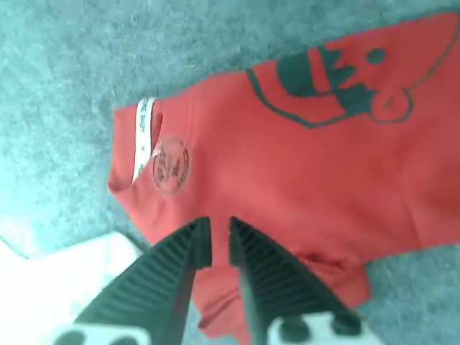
Query: What length does the collar located at (144, 137) have in millimetres? A rough figure will do. Reply in plain English.
Result: I'd say 53 millimetres.
